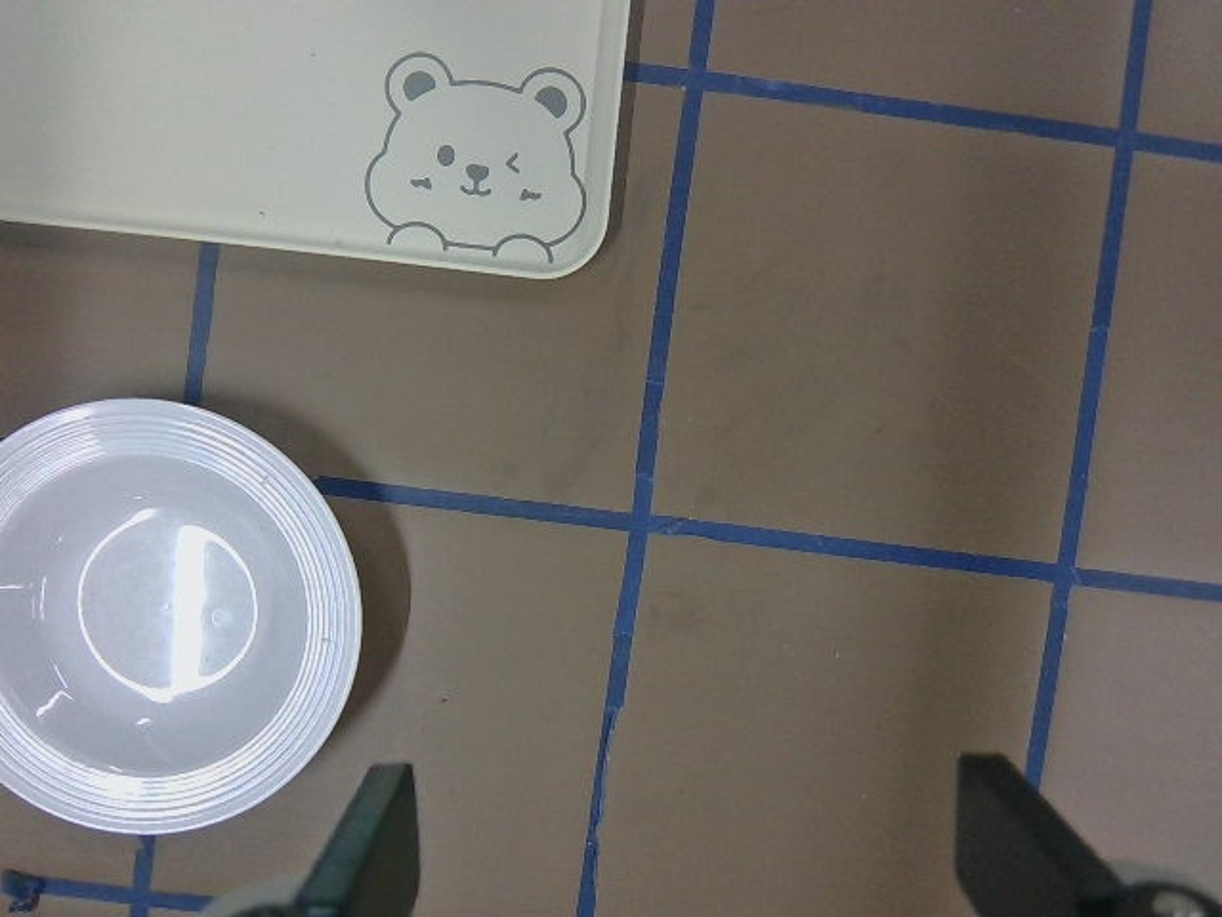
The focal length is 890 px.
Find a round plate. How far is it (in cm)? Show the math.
Location: (180, 597)
Endpoints: (180, 405), (180, 830)
Size in pixels = 830 - 405 = 425 px
Physical size: about 22.0 cm
Distance = focal length * physical size / size in pixels = 890 * 22.0 / 425 = 46.1 cm
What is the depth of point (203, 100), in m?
0.466
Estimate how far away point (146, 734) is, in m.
0.470
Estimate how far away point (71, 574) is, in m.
0.471
